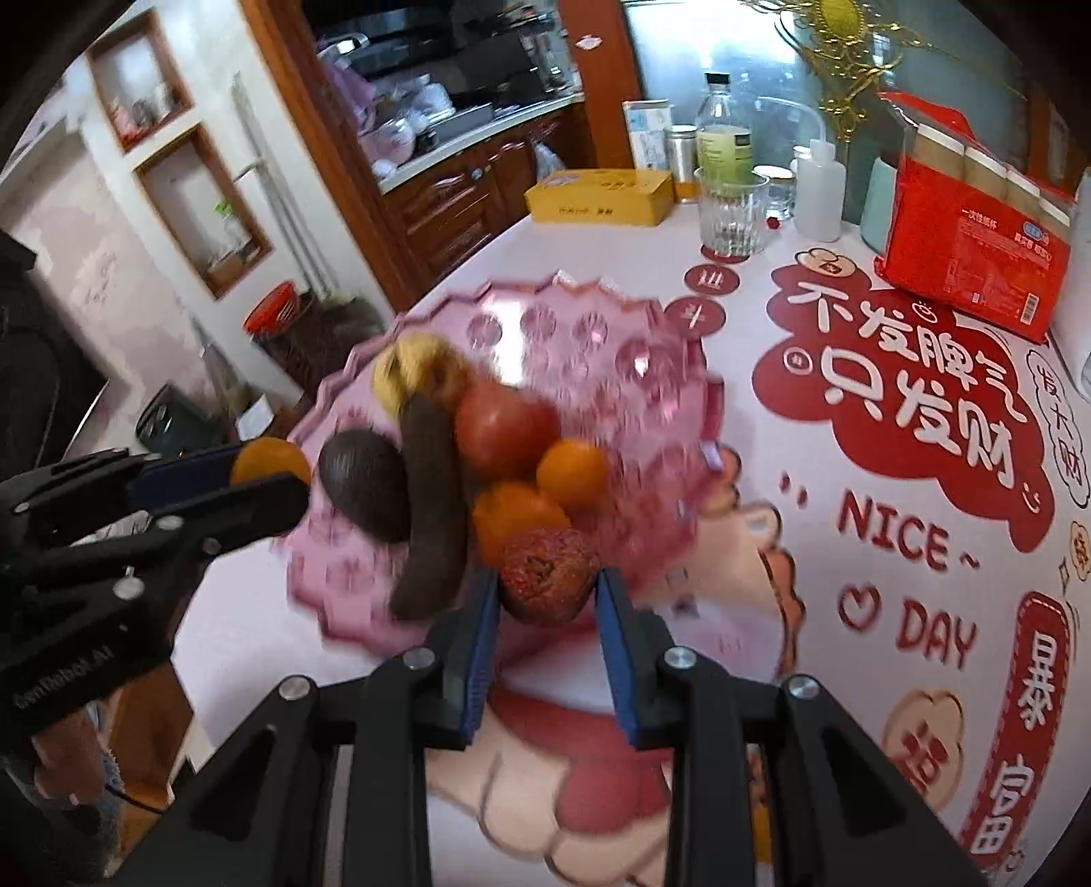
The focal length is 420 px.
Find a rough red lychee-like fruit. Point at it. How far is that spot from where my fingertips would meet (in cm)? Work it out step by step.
Where the fingertips would meet: pixel (550, 584), depth ≈ 12.9 cm
Rough red lychee-like fruit: pixel (546, 577), depth ≈ 11.3 cm
Forward = object depth − fingertip depth = 11.3 − 12.9 = -1.6 cm
Right of the fingertips ≈ -0.1 cm
Down from the fingertips ≈ -0.7 cm
Straight-line distance = √(forward² + right² + down²) = √((-1.6)² + (-0.1)² + (-0.7)²) = 1.7 cm
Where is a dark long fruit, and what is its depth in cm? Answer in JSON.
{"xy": [430, 512], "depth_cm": 22.0}
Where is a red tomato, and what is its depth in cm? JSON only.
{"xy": [505, 430], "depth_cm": 23.0}
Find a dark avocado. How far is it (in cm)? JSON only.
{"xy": [365, 485], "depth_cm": 22.0}
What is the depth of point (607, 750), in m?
0.18
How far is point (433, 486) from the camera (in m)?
0.23
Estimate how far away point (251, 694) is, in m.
0.23
